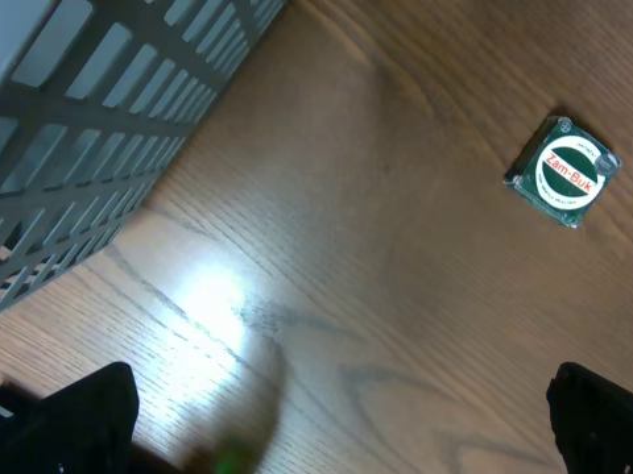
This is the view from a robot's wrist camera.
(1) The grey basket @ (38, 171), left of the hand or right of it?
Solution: Left.
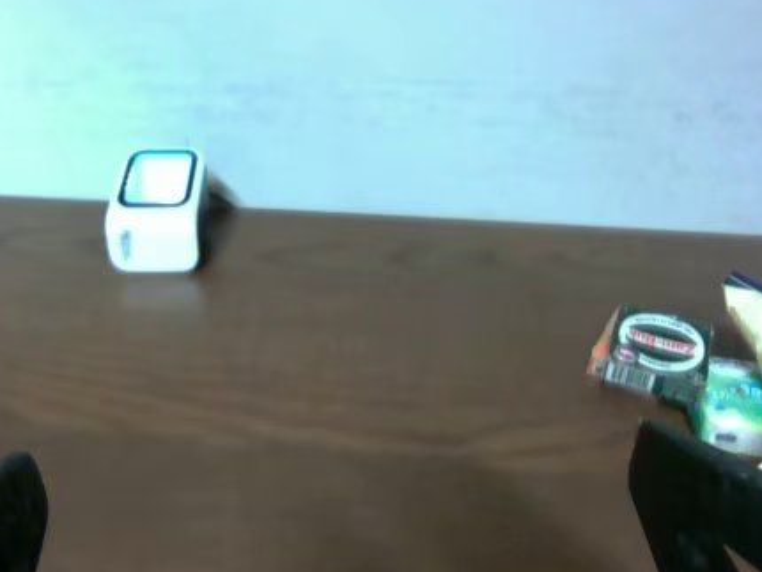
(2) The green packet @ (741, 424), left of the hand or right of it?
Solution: Right.
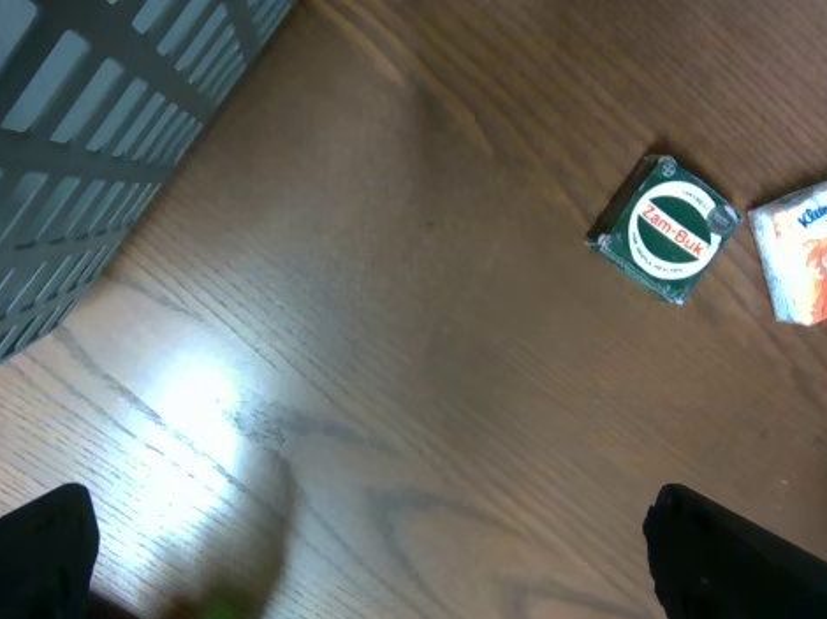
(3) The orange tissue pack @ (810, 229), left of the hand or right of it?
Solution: Right.
